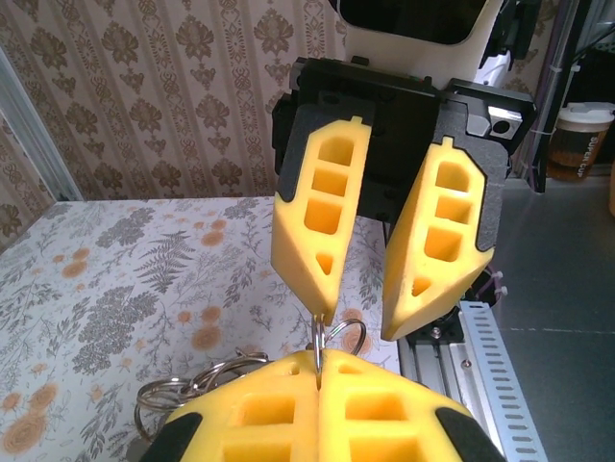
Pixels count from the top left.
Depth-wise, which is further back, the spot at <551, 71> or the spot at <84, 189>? The spot at <84, 189>
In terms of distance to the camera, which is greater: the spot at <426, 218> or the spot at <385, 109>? The spot at <385, 109>
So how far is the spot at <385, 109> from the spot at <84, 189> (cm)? 93.8 centimeters
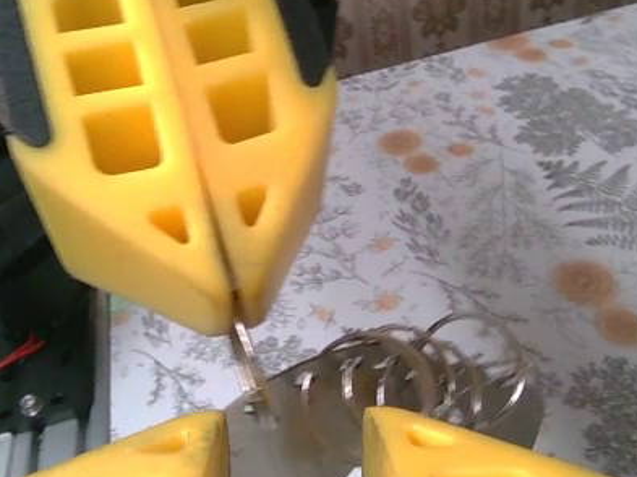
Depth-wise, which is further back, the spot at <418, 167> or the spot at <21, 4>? The spot at <418, 167>
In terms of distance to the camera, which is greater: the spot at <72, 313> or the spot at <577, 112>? The spot at <577, 112>
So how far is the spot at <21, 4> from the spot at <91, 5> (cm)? 1.1 centimeters
